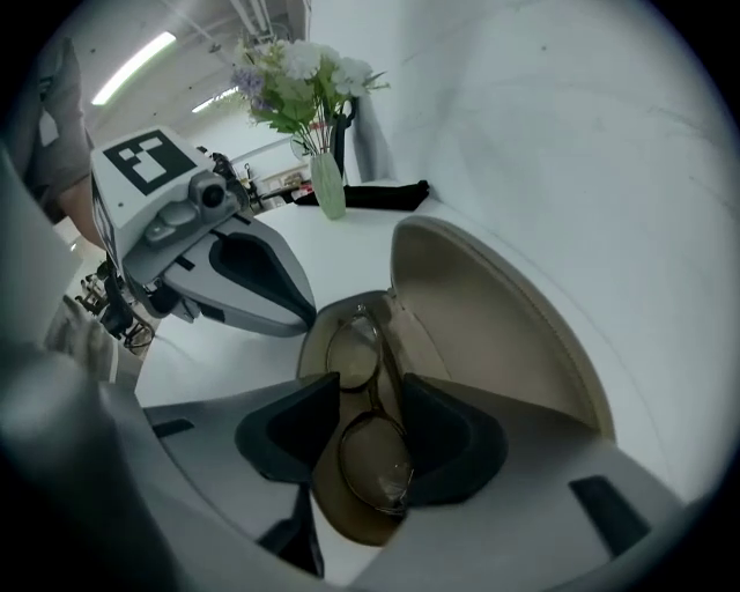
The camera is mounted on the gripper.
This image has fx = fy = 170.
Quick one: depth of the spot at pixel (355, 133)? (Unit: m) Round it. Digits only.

0.62

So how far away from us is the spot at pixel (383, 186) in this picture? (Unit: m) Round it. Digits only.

0.39

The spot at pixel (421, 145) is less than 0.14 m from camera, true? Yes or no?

no

